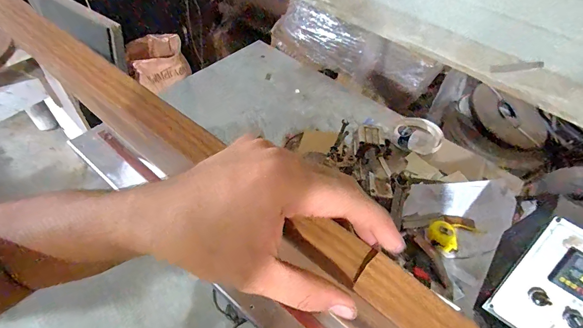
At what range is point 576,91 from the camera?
945 mm

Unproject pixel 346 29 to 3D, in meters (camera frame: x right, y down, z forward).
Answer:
(0.317, -0.771, 1.792)

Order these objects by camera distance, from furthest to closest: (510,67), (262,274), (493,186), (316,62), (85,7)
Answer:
(316,62), (85,7), (510,67), (493,186), (262,274)

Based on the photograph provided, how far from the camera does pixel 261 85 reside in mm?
1200

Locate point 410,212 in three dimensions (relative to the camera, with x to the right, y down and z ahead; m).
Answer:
(0.333, 0.136, 0.871)

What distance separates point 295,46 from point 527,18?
132.6 centimetres

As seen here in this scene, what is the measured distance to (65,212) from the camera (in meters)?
0.25

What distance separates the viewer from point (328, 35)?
1.90 meters

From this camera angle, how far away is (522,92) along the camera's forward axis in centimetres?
103.0

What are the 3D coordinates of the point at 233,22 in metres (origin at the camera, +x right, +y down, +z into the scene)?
(-0.413, -1.004, 2.217)

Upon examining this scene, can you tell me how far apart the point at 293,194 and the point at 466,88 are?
1914 millimetres

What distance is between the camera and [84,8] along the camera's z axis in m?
1.65

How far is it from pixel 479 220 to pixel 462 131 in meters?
1.09

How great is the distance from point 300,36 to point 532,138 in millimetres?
1387

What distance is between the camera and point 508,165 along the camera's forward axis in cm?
161.3

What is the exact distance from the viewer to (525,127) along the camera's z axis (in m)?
1.53

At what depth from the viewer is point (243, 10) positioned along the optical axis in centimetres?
215.2

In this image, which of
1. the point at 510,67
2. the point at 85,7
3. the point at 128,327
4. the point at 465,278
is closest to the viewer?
the point at 465,278

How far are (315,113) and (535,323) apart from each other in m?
0.81

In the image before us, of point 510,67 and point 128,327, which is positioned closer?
point 510,67

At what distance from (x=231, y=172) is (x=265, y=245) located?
0.05 meters

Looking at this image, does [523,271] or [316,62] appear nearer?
[523,271]

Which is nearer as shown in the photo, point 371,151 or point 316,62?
point 371,151
